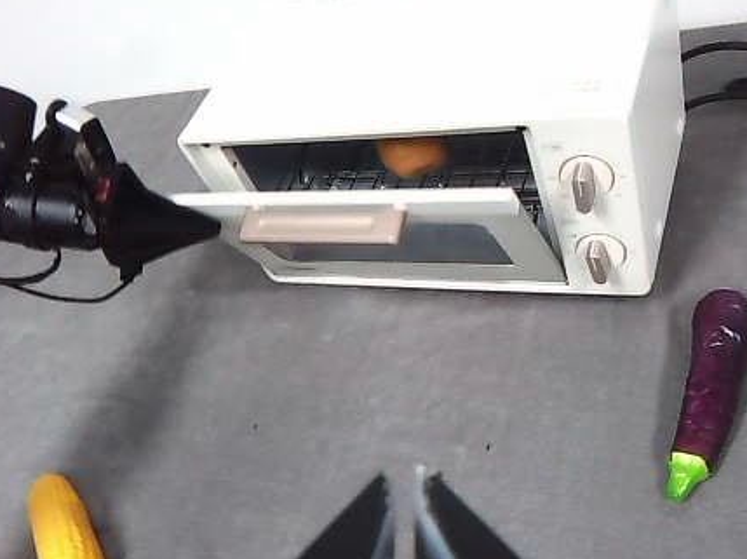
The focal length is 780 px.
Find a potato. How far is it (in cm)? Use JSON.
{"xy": [415, 157], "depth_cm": 60.3}
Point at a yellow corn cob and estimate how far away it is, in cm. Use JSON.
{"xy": [65, 535], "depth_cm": 63.0}
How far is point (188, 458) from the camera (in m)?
0.687
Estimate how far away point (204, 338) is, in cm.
77.2
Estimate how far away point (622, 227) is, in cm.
56.9
